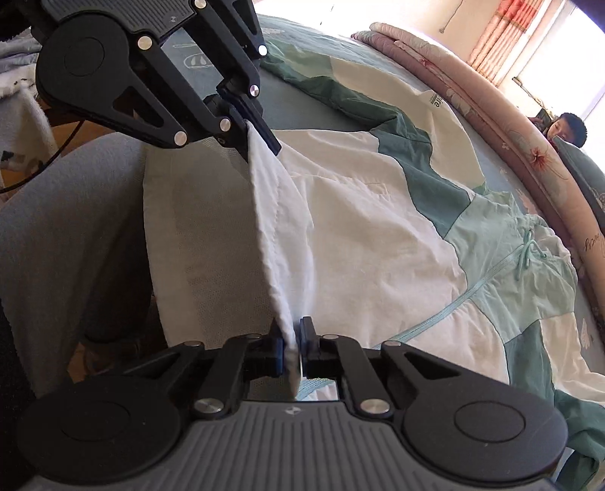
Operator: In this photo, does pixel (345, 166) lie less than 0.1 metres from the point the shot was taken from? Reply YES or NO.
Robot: NO
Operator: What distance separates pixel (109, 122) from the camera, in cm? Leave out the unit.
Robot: 8.8
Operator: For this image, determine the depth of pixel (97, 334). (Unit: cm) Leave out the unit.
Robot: 31.0
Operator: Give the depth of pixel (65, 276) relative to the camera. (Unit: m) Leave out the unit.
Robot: 0.194
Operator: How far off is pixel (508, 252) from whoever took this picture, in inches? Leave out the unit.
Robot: 13.0
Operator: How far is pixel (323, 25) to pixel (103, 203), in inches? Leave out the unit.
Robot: 73.9
